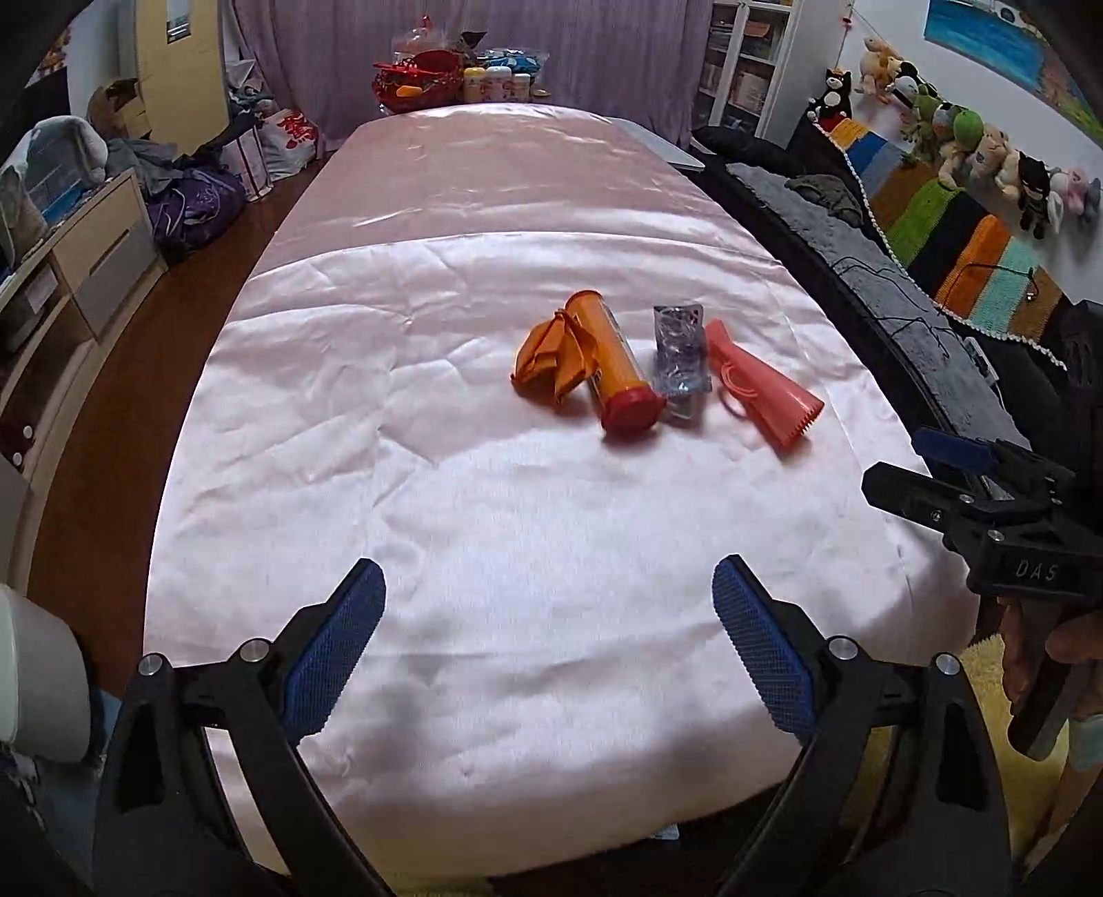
- Determine the physical width of the red cap.
[A] 7.4 cm
[B] 3.6 cm
[C] 15.6 cm
- [B] 3.6 cm
